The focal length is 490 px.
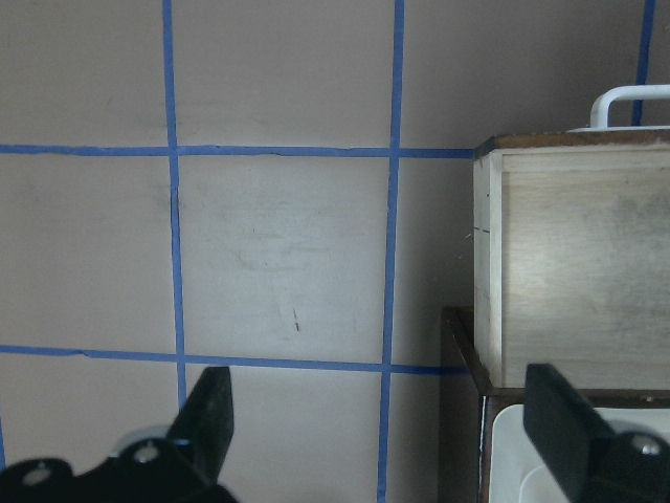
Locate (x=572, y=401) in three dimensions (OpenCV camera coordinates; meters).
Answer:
(0.055, 0.037, 0.117)

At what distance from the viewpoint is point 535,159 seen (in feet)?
1.250

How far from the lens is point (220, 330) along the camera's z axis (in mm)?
560

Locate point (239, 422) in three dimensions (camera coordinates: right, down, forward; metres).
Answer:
(-0.123, 0.204, 0.577)

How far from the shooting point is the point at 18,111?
21.13 inches

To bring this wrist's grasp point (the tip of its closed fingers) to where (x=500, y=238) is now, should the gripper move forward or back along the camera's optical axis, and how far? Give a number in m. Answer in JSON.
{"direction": "forward", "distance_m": 0.215}

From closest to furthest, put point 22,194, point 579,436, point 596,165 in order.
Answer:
point 579,436 < point 596,165 < point 22,194

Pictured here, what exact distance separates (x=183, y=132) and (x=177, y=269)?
0.497 feet

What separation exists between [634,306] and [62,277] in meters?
0.586

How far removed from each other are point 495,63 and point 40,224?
52.6cm

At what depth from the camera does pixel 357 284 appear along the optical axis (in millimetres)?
538

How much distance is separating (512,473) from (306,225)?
0.315 meters

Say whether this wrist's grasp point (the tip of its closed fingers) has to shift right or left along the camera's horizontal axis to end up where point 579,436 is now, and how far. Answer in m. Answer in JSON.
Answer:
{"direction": "right", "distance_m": 0.041}

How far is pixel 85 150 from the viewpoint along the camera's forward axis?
1.764ft

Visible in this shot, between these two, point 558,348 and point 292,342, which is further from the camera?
point 292,342

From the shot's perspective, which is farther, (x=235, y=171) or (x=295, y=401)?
(x=295, y=401)

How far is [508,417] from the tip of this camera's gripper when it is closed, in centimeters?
19.9

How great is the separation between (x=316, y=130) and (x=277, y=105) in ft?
0.158

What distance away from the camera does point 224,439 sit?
0.444ft

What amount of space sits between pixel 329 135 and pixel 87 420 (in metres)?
0.449

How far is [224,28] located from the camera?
1.655ft

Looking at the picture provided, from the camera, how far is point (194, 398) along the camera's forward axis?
12.2 cm

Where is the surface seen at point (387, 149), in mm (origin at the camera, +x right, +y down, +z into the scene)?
(46, -105, 512)

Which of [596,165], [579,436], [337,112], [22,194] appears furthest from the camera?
[22,194]

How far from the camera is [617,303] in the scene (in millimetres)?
393

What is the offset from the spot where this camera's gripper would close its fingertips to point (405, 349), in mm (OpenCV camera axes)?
(58, 72, 387)

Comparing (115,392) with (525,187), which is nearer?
(525,187)
